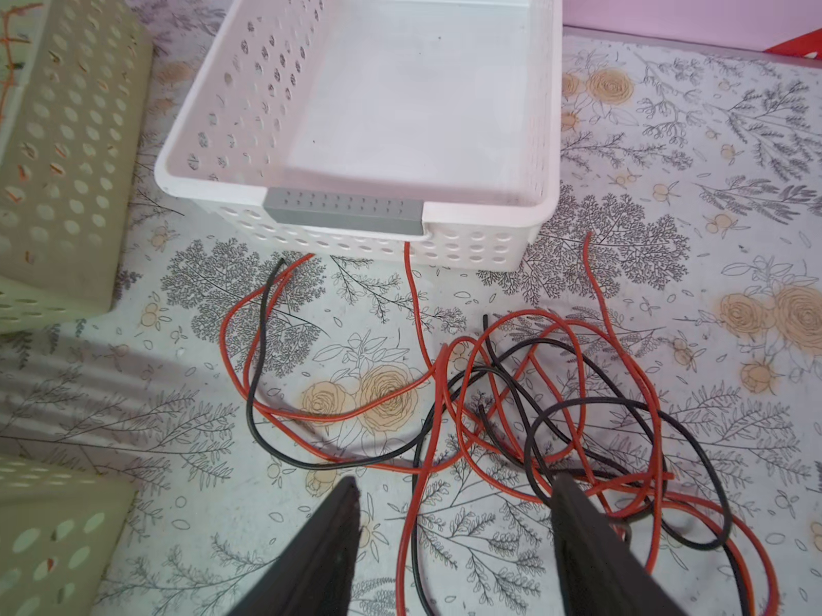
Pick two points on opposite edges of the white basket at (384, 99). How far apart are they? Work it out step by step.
Real span ≈ 20.8 cm
Edges: (172, 129), (558, 135)
Span in pixels = √((558 − 172)² + (135 − 129)²) = 386 px
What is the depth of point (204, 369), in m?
0.229
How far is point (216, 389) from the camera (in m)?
0.224
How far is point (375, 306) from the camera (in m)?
0.240
